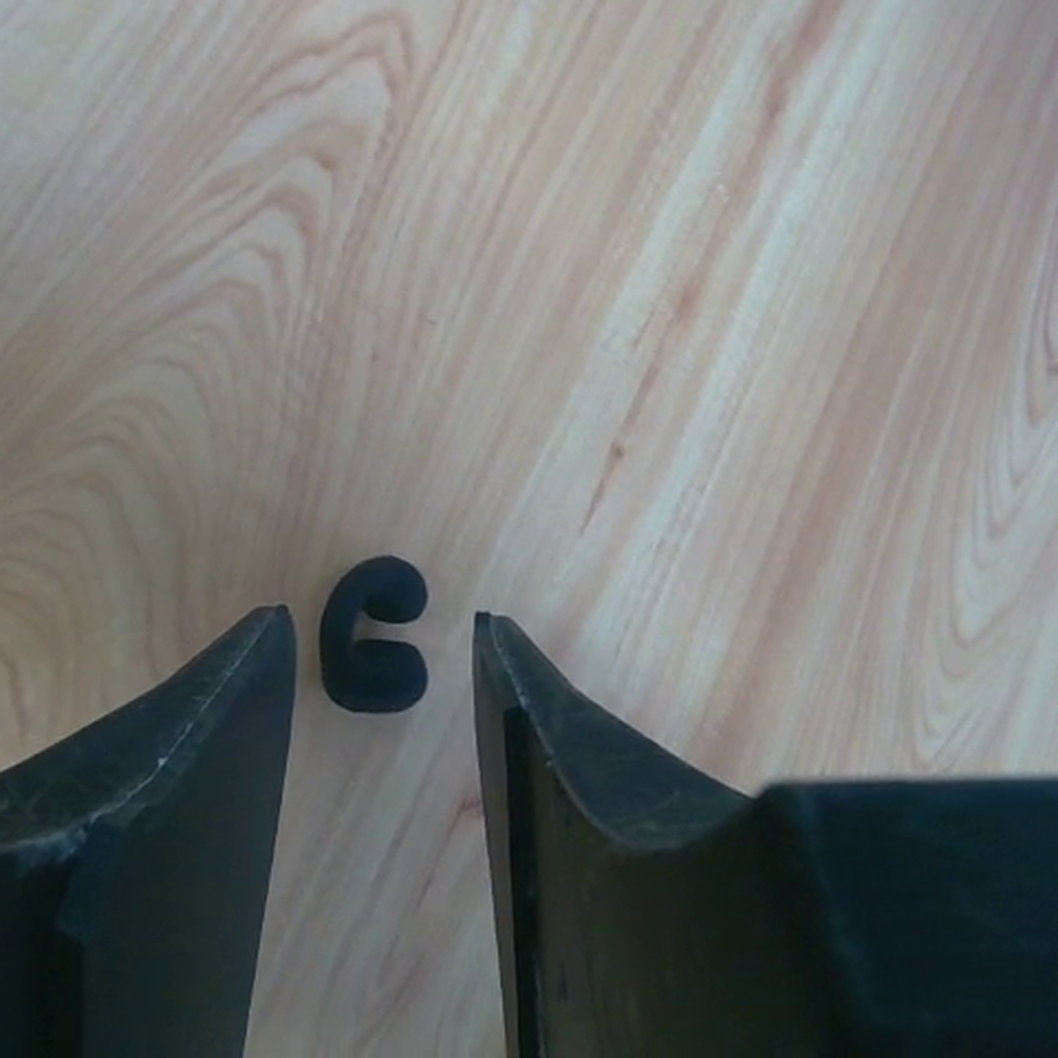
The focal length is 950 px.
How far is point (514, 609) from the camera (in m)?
0.187
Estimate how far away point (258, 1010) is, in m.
0.165
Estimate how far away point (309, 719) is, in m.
0.168
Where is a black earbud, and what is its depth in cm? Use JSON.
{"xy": [373, 673], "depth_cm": 16.9}
